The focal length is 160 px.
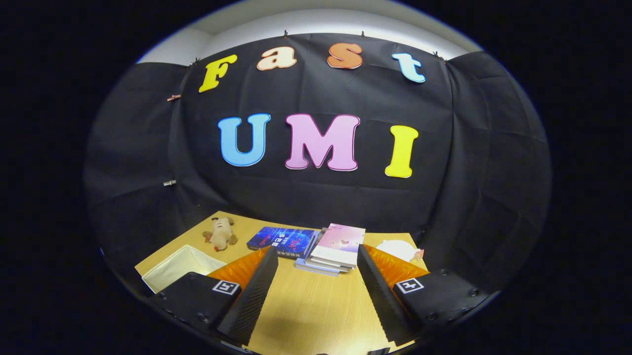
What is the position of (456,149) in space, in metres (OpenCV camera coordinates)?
(0.784, -0.227, 0.665)

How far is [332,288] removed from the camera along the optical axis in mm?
421

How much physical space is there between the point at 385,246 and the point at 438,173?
0.61 m

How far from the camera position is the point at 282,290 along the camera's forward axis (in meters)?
0.40

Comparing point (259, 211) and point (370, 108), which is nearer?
point (370, 108)

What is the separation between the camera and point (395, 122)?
71.0 centimetres

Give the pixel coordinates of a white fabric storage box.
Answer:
(175, 268)

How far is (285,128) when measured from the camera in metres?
0.77

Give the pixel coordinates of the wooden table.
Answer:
(316, 305)

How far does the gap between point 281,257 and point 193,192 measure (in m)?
0.87

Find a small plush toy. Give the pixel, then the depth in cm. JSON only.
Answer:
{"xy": [220, 233], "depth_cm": 61.6}

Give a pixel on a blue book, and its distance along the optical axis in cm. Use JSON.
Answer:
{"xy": [281, 241], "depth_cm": 60.4}

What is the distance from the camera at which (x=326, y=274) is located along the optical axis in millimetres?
492

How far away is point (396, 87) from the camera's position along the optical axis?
645mm

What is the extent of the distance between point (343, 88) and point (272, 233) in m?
0.87

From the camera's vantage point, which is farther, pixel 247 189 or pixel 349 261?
pixel 247 189

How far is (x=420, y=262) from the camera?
0.50 meters

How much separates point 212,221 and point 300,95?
98.1 centimetres

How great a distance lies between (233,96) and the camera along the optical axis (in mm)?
723

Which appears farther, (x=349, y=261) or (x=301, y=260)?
(x=301, y=260)

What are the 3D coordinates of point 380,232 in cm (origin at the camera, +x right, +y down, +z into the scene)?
(37.0, 34.0, 89.9)
